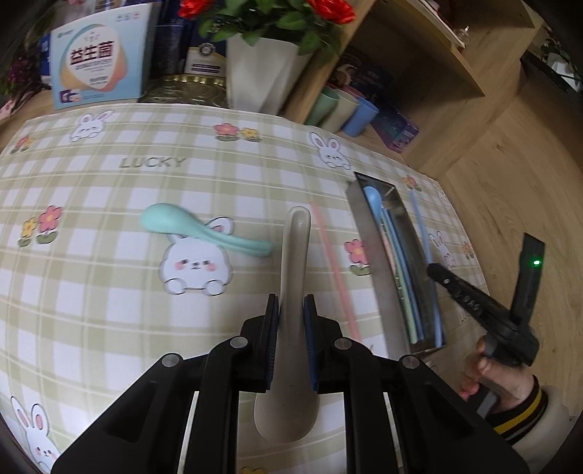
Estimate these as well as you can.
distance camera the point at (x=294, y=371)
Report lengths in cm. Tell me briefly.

About 10.8 centimeters from the camera.

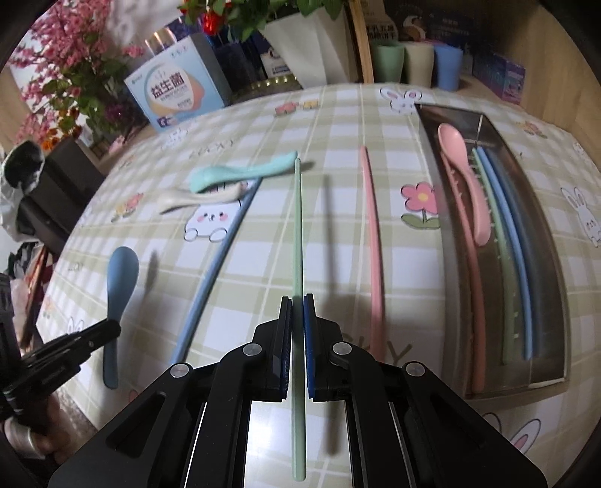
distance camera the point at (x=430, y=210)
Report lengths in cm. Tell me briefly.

About 17.2 centimeters from the camera.

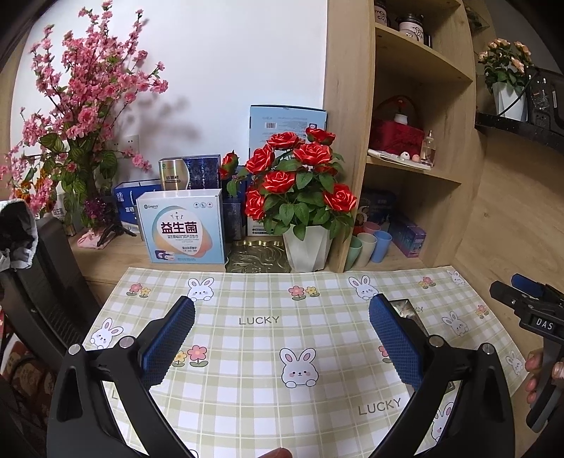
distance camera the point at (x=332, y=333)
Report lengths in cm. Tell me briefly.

About 44.7 centimeters from the camera.

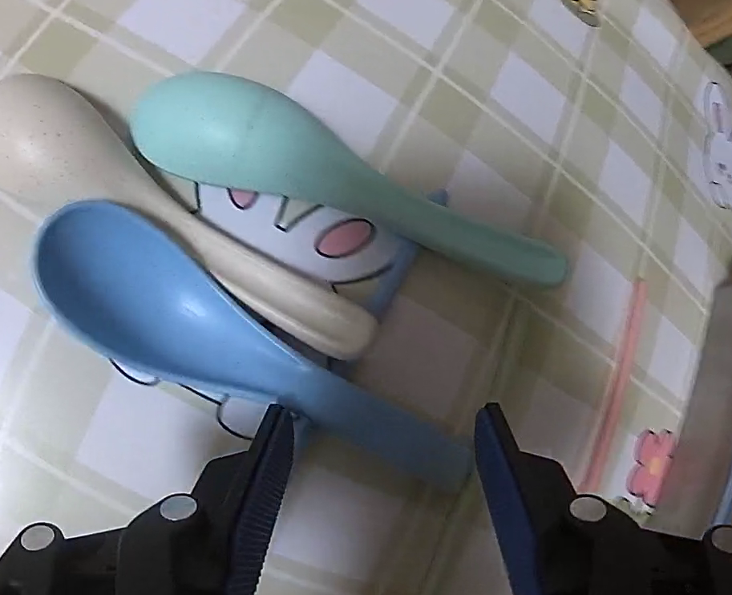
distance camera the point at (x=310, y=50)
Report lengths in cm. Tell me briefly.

About 15.9 centimeters from the camera.

